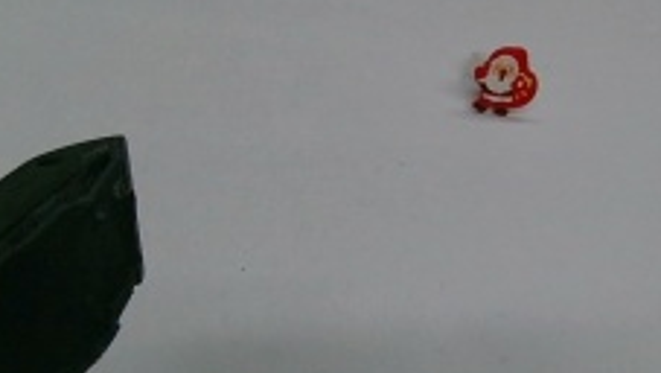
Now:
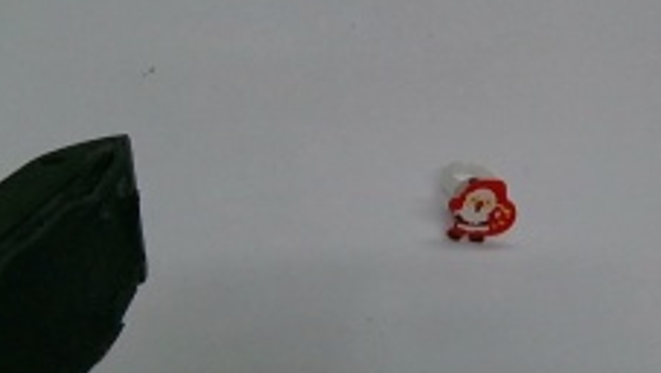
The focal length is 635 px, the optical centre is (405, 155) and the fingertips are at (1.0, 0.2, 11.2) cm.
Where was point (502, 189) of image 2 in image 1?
[524, 57]
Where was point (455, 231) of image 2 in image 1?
[481, 103]
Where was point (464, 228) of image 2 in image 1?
[489, 99]
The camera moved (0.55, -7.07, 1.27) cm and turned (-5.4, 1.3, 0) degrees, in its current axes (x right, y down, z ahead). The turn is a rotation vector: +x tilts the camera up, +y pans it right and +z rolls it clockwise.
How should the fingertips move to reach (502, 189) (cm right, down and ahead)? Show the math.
In image 1: (524, 57)
Lens distortion: small
Without the rotation = (524, 57) rotated by (5.4, -1.3, 0) degrees = (511, -5)
Parallax in y = -5 - 189 = -194 px
Pixels from centre = -5 - 155 = -160 px
Depth = (focal length × move down - pixels from centre × move ahead) / parallax = (635 × (-7.07) - (-160) × 1.27) / (-194) = (-4489.45 - (-203.2)) / (-194) = -4286.25 / (-194) = 22.1 cm
Right of the camera = (x - centre x) × depth / focal length = (502 - 405) × 22.1 / 635 = 3.4 cm
Down from the camera = (y - centre y) × depth / focal length = (189 - 155) × 22.1 / 635 = 1.2 cm
Offset = (right, down, depth) - fingertips = (3.4, 1.2, 22.1) - (1.0, 0.2, 11.2) = (2.4, 1.0, 10.9) cm
Between the fingers? no
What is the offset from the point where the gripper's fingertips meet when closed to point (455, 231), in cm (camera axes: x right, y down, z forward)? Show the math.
In image 1: (481, 103)
Lens distortion: small
Without the rotation = (481, 103) rotated by (5.4, -1.3, 0) degrees = (467, 42)
Parallax in y = 42 - 231 = -189 px
Pixels from centre = 42 - 155 = -113 px
Depth = (focal length × move down - pixels from centre × move ahead) / parallax = (635 × (-7.07) - (-113) × 1.27) / (-189) = (-4489.45 - (-143.51)) / (-189) = -4345.94 / (-189) = 23.0 cm
Right of the camera = (x - centre x) × depth / focal length = (455 - 405) × 23.0 / 635 = 1.8 cm
Down from the camera = (y - centre y) × depth / focal length = (231 - 155) × 23.0 / 635 = 2.8 cm
Offset = (right, down, depth) - fingertips = (1.8, 2.8, 23.0) - (1.0, 0.2, 11.2) = (0.8, 2.6, 11.8) cm
Between the fingers? no
